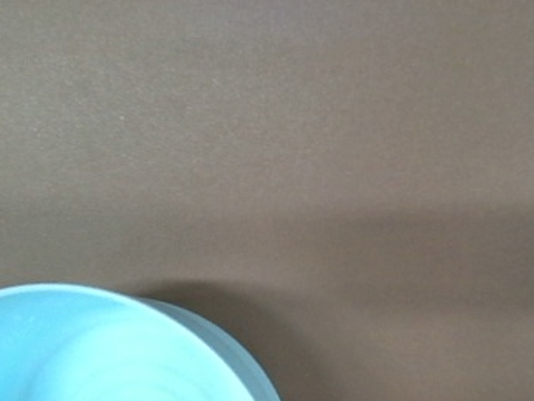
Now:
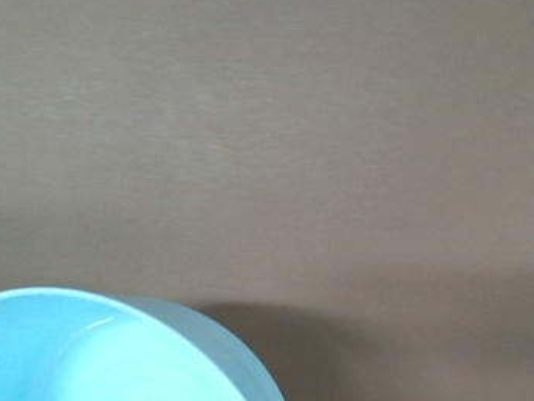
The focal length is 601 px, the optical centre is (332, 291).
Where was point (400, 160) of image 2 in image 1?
[36, 108]
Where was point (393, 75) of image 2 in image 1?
[12, 8]
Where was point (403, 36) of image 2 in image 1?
out of view
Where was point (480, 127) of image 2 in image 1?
[117, 61]
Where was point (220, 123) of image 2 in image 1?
out of view
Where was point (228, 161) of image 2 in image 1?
out of view
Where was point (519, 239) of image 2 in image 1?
[180, 185]
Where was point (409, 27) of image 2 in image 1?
out of view
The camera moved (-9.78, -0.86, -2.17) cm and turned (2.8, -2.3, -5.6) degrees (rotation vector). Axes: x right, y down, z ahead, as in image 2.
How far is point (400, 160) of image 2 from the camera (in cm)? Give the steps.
In image 1: (36, 108)
Lens distortion: small
With the camera's turn undone = (36, 108) rotated by (-2.8, 2.3, 5.6) degrees = (86, 117)
Shift in x = 86 - 400 = -314 px
Pixels from centre = 86 - 332 = -246 px
Depth = (focal length * move right - pixels from centre * move ahead) / shift = (601 * (-9.78) - (-246) * (-2.17)) / (-314) = (-5877.78 - 533.82) / (-314) = -6411.6 / (-314) = 20.4 cm
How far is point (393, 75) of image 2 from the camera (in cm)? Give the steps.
In image 1: (12, 8)
Lens distortion: small
With the camera's turn undone = (12, 8) rotated by (-2.8, 2.3, 5.6) degrees = (75, 21)
Shift in x = 75 - 393 = -318 px
Pixels from centre = 75 - 332 = -257 px
Depth = (focal length * move right - pixels from centre * move ahead) / shift = (601 * (-9.78) - (-257) * (-2.17)) / (-318) = (-5877.78 - 557.69) / (-318) = -6435.47 / (-318) = 20.2 cm
